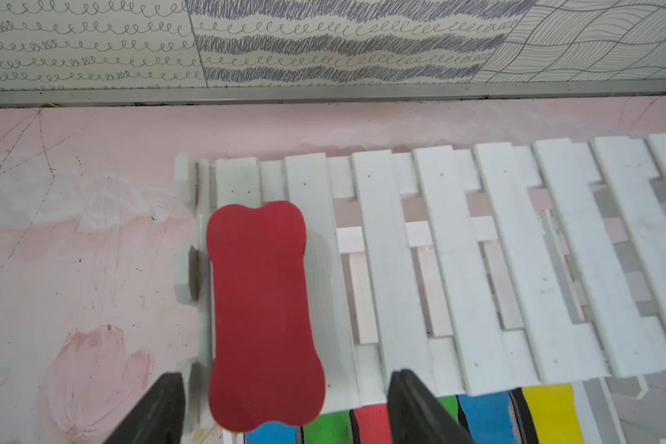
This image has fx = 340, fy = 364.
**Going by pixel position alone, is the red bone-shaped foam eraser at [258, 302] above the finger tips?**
yes

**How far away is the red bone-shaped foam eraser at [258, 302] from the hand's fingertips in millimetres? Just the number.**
29

